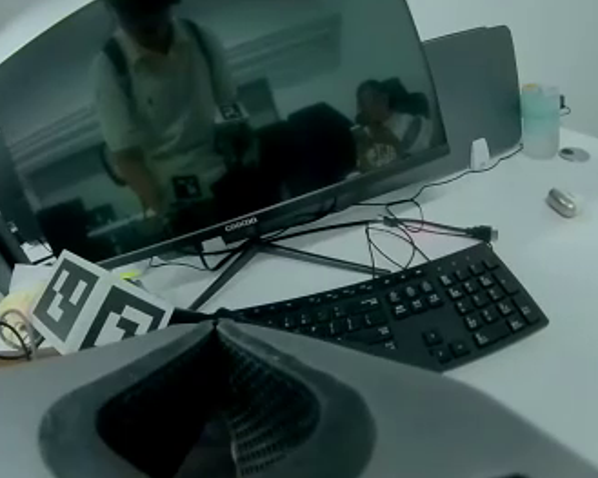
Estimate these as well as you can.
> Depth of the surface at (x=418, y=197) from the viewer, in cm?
50.0 cm
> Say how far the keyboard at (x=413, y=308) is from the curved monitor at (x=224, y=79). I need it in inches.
12.9 in
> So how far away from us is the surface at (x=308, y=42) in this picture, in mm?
278 mm
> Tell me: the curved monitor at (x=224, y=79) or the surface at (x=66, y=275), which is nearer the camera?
the surface at (x=66, y=275)
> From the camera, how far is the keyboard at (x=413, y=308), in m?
0.295 m
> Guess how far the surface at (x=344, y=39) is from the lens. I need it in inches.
11.2 in
